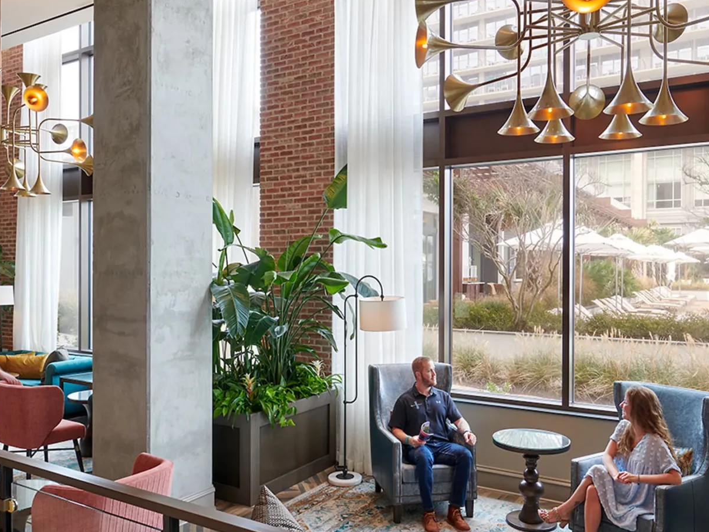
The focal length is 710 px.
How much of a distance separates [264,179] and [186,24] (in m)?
2.77

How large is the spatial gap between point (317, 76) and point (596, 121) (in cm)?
240

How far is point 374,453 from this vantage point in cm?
535

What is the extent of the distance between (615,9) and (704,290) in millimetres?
2794

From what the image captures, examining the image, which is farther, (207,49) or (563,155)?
(563,155)

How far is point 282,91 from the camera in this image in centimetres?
687

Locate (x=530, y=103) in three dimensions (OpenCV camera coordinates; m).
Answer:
(1.31, -1.25, 5.96)

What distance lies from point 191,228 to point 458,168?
112 inches

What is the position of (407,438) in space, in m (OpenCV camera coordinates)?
(0.34, 1.21, 5.07)

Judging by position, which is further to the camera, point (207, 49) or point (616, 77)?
point (616, 77)

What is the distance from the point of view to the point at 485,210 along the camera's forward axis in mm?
6264

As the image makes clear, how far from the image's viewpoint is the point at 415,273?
20.2ft

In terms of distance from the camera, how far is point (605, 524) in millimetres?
4485

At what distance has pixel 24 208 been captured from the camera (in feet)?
29.0

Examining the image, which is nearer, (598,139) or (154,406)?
(154,406)

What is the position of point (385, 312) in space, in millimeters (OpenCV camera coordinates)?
(206, 353, 5431)

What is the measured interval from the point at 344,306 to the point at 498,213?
4.87ft

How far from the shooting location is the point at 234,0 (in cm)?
711

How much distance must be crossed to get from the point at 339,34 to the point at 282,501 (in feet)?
13.2

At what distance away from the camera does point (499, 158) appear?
20.0ft

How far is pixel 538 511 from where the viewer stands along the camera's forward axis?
5189 millimetres
